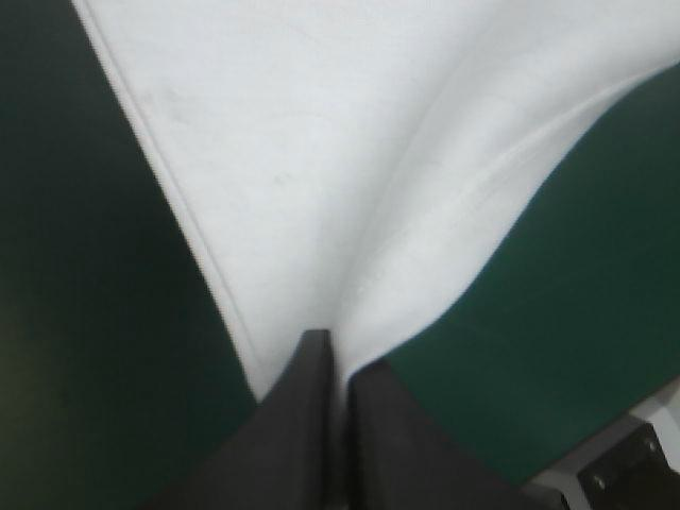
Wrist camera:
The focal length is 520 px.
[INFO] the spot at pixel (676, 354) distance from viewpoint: 12.0 inches
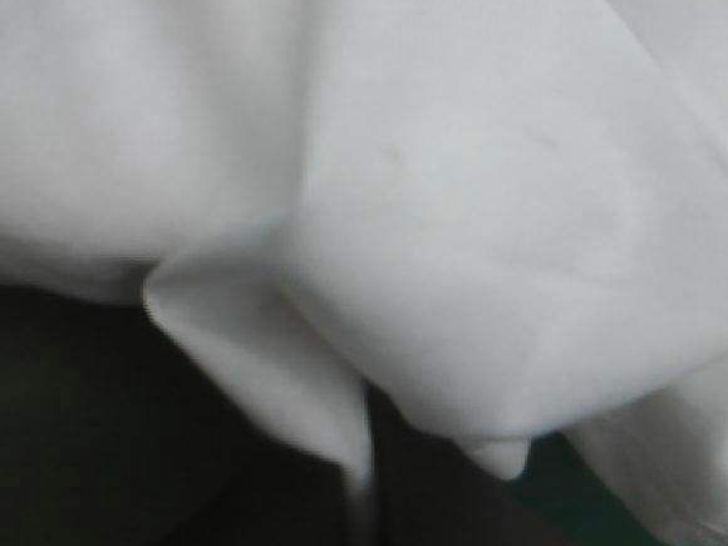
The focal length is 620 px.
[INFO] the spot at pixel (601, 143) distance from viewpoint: 4.2 inches
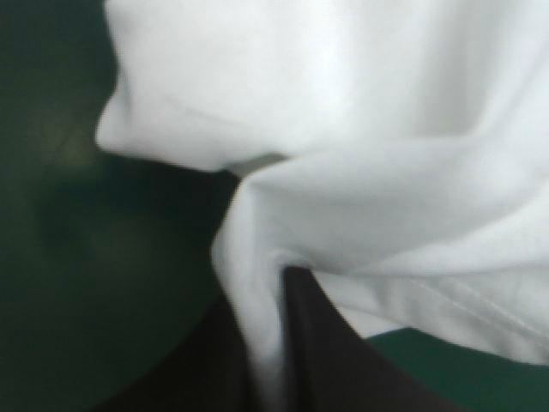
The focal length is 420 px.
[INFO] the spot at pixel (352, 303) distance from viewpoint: 4.9 inches
